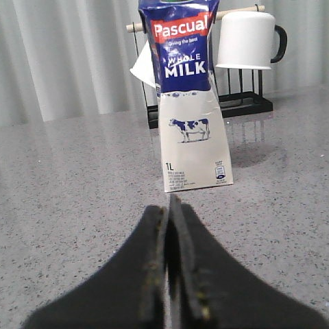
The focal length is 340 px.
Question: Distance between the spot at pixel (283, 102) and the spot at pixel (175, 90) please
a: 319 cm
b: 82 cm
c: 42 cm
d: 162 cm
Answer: c

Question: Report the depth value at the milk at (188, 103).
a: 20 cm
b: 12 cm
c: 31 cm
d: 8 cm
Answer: c

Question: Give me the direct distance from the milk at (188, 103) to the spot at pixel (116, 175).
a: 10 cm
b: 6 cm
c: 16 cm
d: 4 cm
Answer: c

